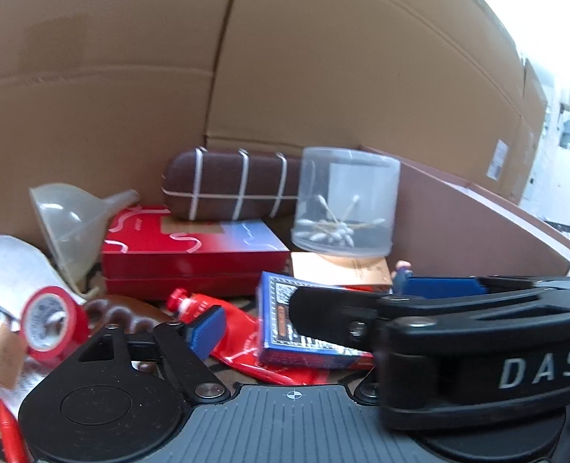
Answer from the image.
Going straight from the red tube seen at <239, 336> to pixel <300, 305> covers 0.08 meters.
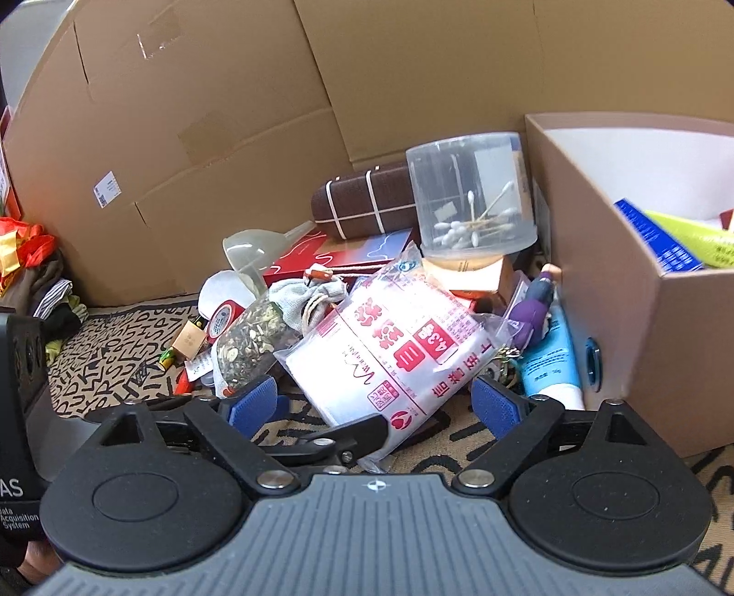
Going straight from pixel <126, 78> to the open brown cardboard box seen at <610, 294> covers 0.54 meters.
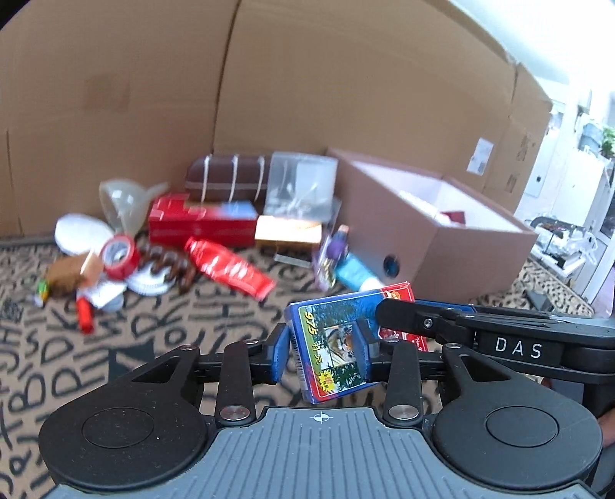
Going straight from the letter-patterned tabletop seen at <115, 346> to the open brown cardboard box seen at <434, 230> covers 0.31 meters.
